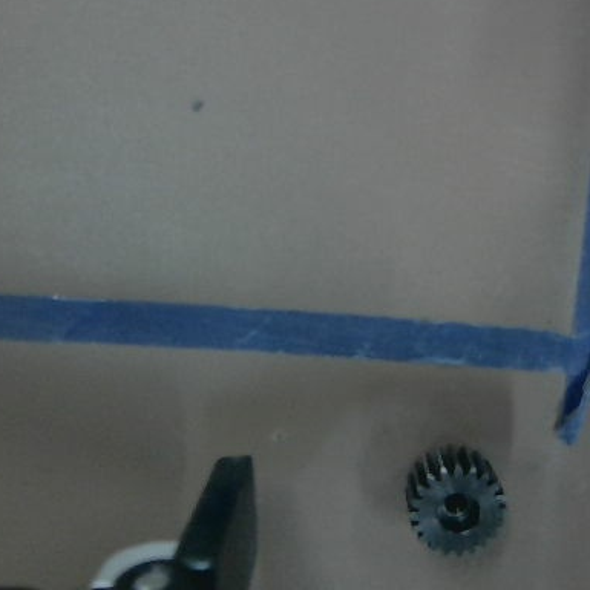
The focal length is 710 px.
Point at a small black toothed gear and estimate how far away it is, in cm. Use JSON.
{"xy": [454, 491], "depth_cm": 15.9}
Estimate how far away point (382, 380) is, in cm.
16.2
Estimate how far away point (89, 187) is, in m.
0.153
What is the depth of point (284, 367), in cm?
16.0
